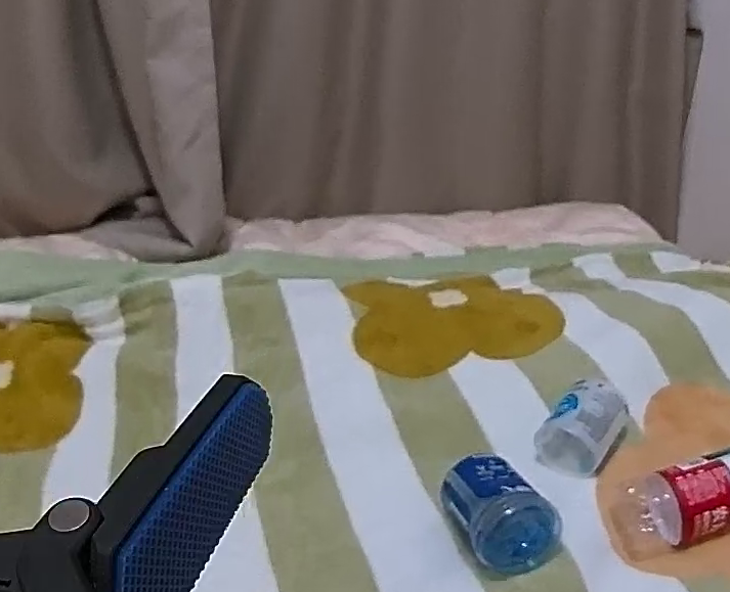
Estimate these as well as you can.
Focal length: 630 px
Question: what depth is the pale pink sheet located at <426, 228> at
Answer: Approx. 1031 mm.

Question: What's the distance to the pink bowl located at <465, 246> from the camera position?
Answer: No pink bowl in view.

